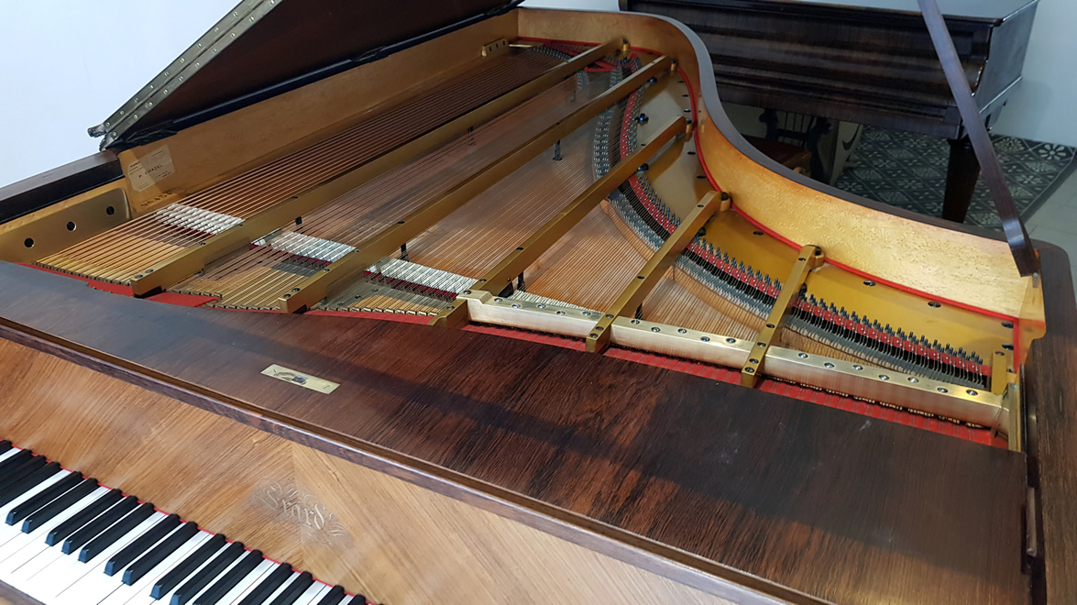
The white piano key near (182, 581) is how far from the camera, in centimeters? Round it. 84 cm
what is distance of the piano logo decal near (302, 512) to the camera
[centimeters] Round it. 80 cm
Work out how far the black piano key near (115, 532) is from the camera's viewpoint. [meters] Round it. 0.87 m
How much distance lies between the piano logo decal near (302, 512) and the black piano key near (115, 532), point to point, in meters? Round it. 0.19 m
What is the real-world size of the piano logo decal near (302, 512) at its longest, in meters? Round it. 0.09 m
